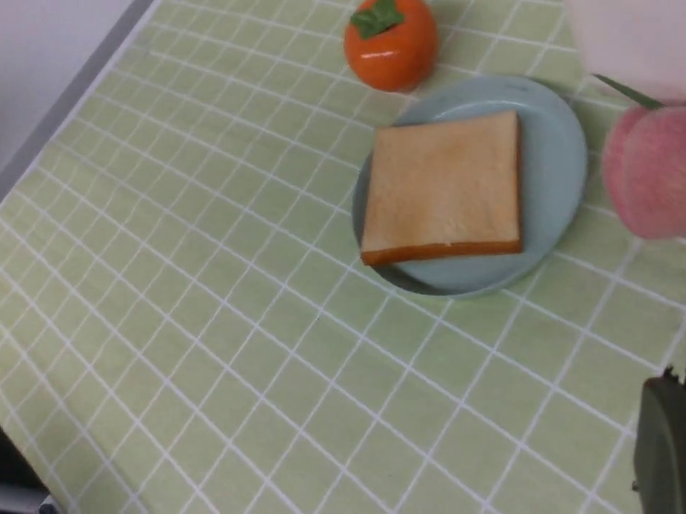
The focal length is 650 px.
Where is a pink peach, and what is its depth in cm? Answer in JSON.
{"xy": [676, 147], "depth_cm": 35.4}
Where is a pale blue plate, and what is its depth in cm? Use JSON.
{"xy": [454, 277], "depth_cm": 46.2}
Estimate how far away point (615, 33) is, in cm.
38.6
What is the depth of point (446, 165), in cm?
47.1
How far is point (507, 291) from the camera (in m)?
0.444
